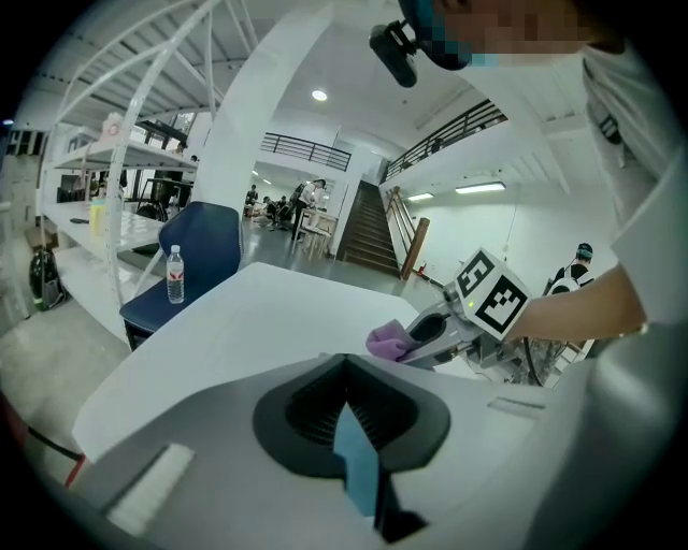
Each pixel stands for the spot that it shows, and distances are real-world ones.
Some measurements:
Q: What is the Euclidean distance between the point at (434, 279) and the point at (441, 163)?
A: about 2415 mm
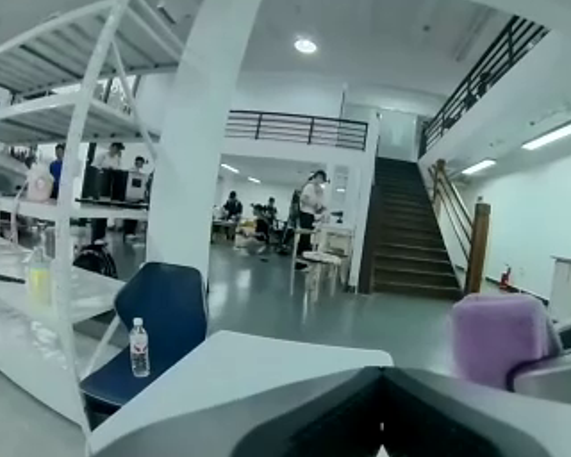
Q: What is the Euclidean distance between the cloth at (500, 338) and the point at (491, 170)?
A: about 4922 mm
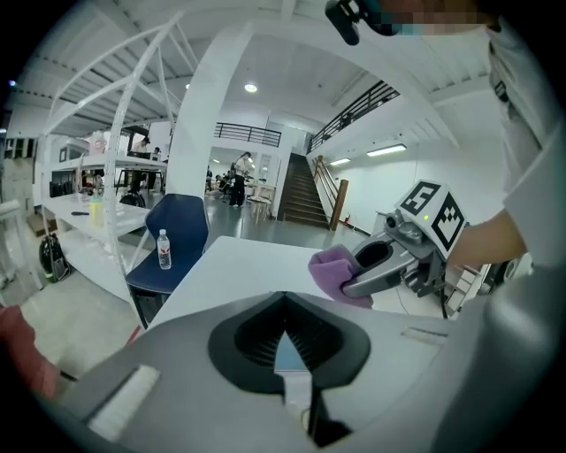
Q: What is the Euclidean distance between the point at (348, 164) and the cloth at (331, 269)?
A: about 4901 mm
